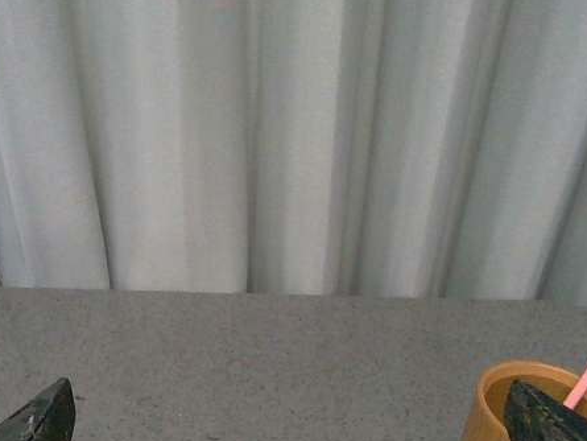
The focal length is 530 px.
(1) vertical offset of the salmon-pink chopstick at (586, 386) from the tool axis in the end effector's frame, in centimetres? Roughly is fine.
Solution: down: 14 centimetres
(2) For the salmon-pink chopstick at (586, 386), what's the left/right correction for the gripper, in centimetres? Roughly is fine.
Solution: right: 20 centimetres
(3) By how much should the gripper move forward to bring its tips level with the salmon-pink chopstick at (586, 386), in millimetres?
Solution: 160 millimetres
